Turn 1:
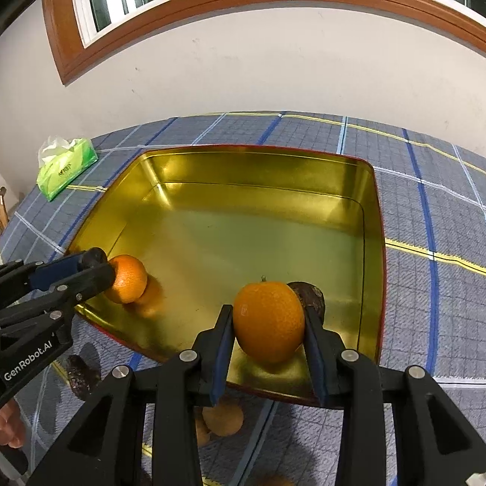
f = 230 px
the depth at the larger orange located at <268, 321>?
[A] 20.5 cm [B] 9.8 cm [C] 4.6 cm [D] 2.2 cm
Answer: [B]
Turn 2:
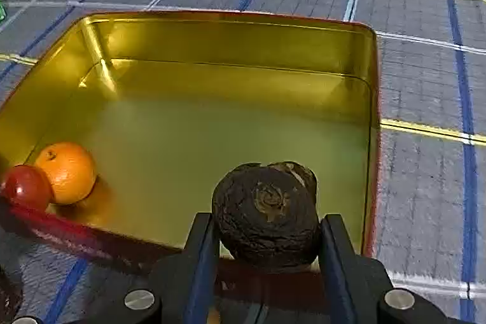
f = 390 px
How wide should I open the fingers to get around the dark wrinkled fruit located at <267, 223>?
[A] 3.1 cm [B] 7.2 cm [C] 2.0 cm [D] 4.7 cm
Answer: [A]
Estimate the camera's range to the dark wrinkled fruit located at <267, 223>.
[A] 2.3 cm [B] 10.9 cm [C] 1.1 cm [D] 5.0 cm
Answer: [B]
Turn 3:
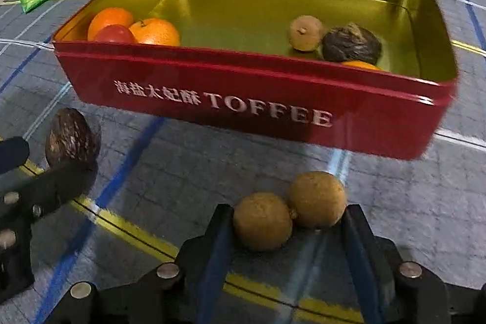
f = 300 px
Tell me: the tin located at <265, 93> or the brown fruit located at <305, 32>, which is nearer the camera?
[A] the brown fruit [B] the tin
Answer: [B]
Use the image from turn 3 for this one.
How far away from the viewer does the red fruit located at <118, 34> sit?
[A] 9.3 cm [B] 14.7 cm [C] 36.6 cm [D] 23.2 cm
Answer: [B]
